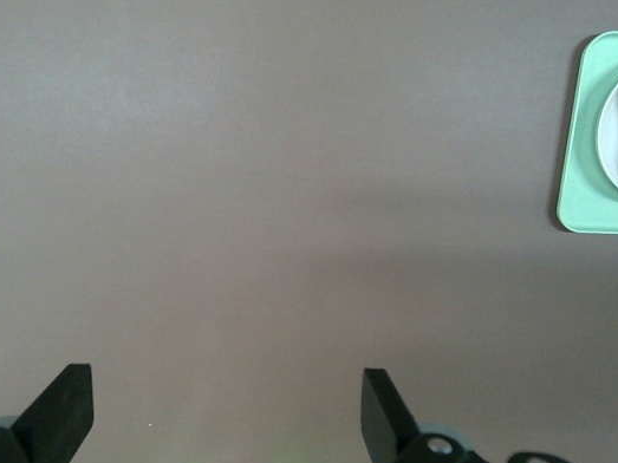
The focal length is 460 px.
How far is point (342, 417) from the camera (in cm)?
69.5
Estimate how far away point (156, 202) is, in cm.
63.9
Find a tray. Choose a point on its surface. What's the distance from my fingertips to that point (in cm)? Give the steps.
Where the fingertips would meet: pixel (227, 394), depth ≈ 16.4 cm
Tray: pixel (592, 207), depth ≈ 63.2 cm
Forward = object depth − fingertip depth = 63.2 − 16.4 = 46.8 cm
Right of the fingertips ≈ 47.9 cm
Down from the fingertips ≈ -8.2 cm
Distance = √(forward² + right² + down²) = √(46.8² + 47.9² + (-8.2)²) = 67.5 cm
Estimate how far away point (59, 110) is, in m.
0.617
